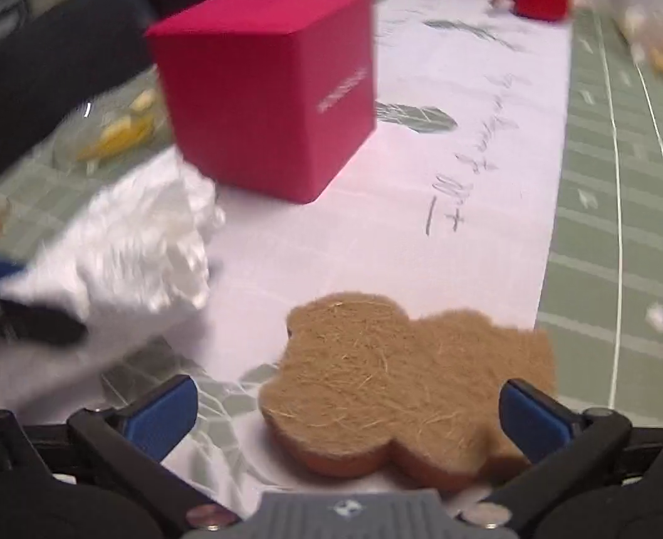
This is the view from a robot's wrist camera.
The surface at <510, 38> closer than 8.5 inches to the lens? no
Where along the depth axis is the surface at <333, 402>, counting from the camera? 6.7 inches
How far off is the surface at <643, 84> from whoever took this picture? 16.9 inches
